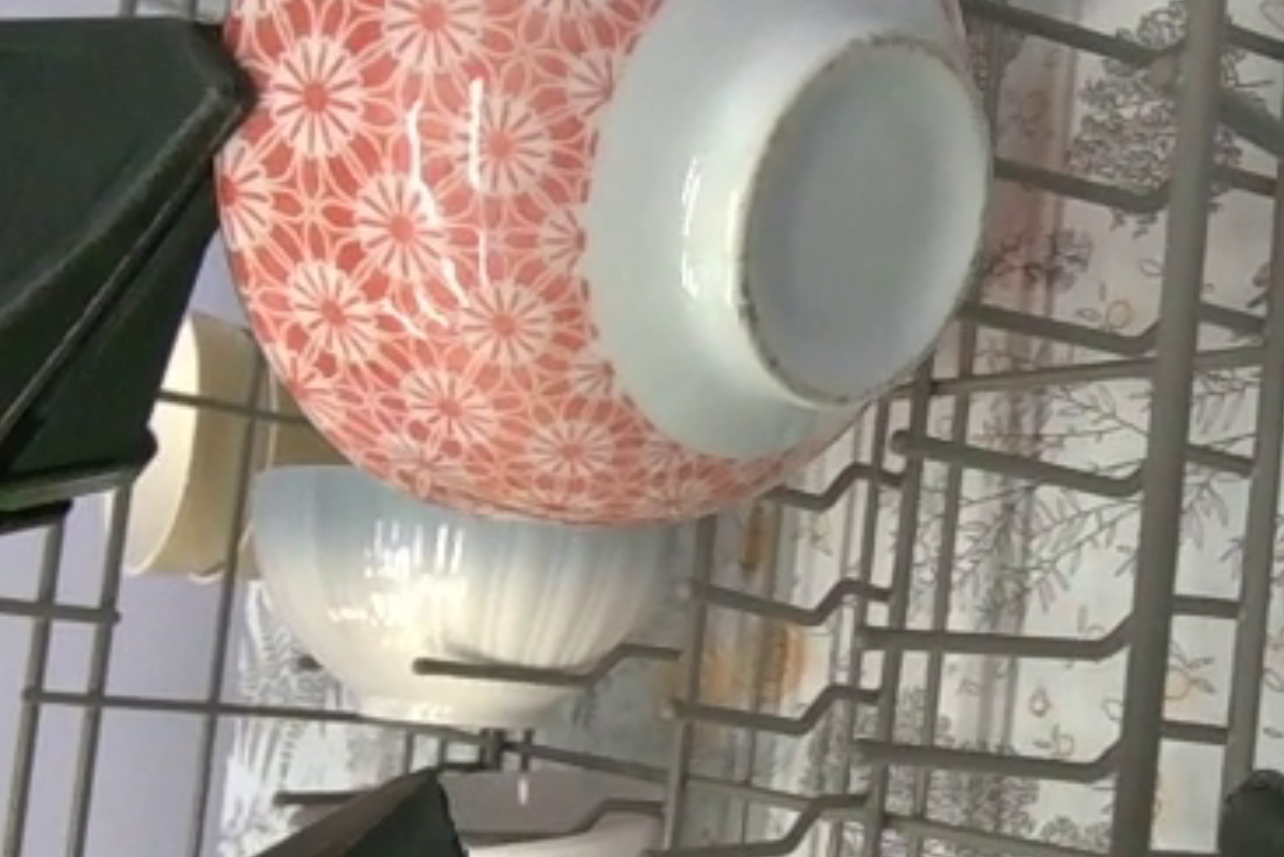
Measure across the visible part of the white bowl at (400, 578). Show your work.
Actual size ≈ 9.9 cm
Edge pixels: (263, 575), (628, 638)
Size in the image = sqrt((628 - 263)^2 + (638 - 575)^2) = 370 px
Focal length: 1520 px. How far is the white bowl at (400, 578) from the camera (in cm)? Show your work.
Depth = focal length * actual size / size in the image = 1520 * 9.9 / 370 = 40.7 cm
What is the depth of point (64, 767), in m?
0.762
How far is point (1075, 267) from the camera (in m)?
0.401
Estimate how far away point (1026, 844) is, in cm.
38.7
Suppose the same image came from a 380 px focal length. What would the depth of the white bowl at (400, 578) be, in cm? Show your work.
Depth = focal length * actual size / size in the image = 380 * 9.9 / 370 = 10.2 cm
